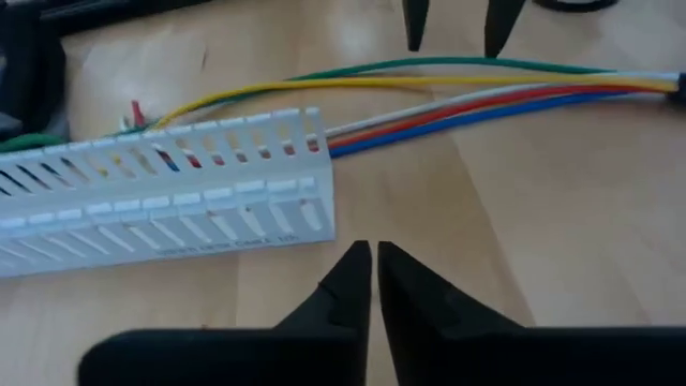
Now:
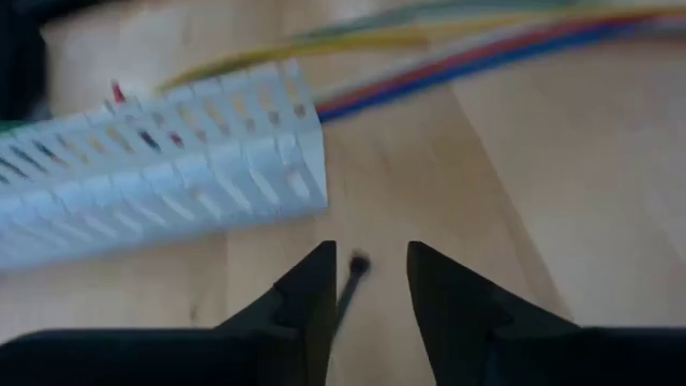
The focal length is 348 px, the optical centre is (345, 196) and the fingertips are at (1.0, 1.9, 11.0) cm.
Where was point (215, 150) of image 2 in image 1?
[232, 176]
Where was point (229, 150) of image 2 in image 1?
[245, 177]
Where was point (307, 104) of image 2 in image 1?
[320, 141]
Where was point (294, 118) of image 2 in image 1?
[307, 152]
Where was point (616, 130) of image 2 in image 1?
[595, 185]
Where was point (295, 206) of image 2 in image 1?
[305, 236]
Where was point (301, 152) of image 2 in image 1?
[317, 190]
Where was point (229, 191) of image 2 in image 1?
[245, 218]
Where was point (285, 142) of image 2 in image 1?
[304, 180]
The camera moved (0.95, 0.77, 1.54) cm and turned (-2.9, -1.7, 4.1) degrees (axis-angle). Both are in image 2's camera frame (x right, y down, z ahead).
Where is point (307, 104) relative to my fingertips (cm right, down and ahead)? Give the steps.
Match in image 1: (320, 141)
Lens distortion: small
Corrected for the turn = (320, 141) rotated by (2.9, 1.7, -4.1) degrees = (326, 125)
Shift in y = 125 - 104 = 21 px
Pixels from centre = 125 - 196 = -71 px
Depth = (focal length * move down - pixels from centre * move ahead) / shift = (348 * 0.77 - (-71) * 1.54) / 21 = (267.96 - (-109.34)) / 21 = 377.3 / 21 = 18.0 cm
Right of the camera = (x - centre x) * depth / focal length = (307 - 345) * 18.0 / 348 = -2.0 cm
Down from the camera = (y - centre y) * depth / focal length = (104 - 196) * 18.0 / 348 = -4.8 cm
Offset = (right, down, depth) - fingertips = (-2.0, -4.8, 18.0) - (1.0, 1.9, 11.0) = (-3.0, -6.7, 7.0) cm
Between the fingers? no
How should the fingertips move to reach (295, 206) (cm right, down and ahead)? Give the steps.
Match in image 1: (305, 236)
Lens distortion: small
Corrected for the turn = (305, 236) rotated by (2.9, 1.7, -4.1) degrees = (318, 221)
Shift in x = 318 - 295 = 23 px
Pixels from centre = 318 - 345 = -27 px
Depth = (focal length * move right - pixels from centre * move ahead) / shift = (348 * 0.95 - (-27) * 1.54) / 23 = (330.6 - (-41.58)) / 23 = 372.18 / 23 = 16.2 cm
Right of the camera = (x - centre x) * depth / focal length = (295 - 345) * 16.2 / 348 = -2.3 cm
Down from the camera = (y - centre y) * depth / focal length = (206 - 196) * 16.2 / 348 = 0.5 cm
Offset = (right, down, depth) - fingertips = (-2.3, 0.5, 16.2) - (1.0, 1.9, 11.0) = (-3.3, -1.4, 5.2) cm
Between the fingers? no
